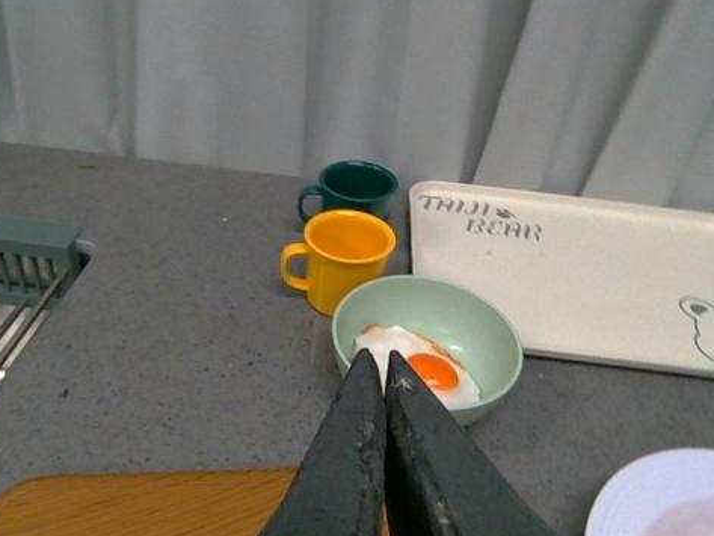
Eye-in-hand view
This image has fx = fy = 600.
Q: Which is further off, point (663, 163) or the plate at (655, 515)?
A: point (663, 163)
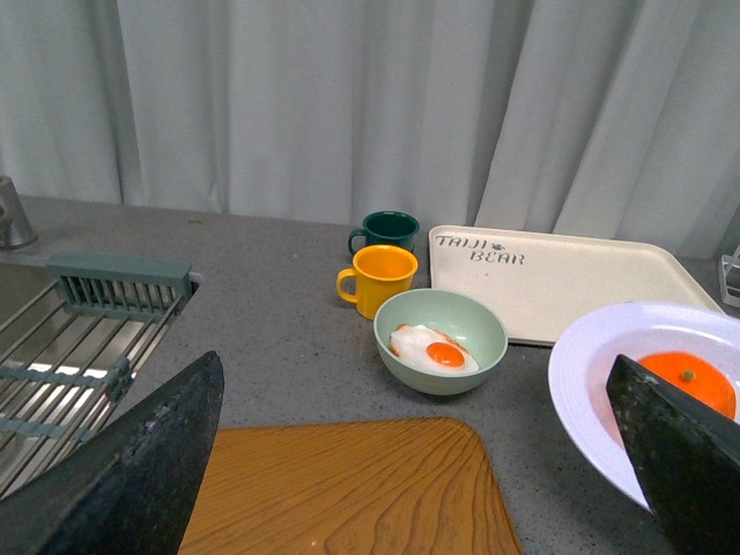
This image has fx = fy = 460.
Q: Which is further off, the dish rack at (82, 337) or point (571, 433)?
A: dish rack at (82, 337)
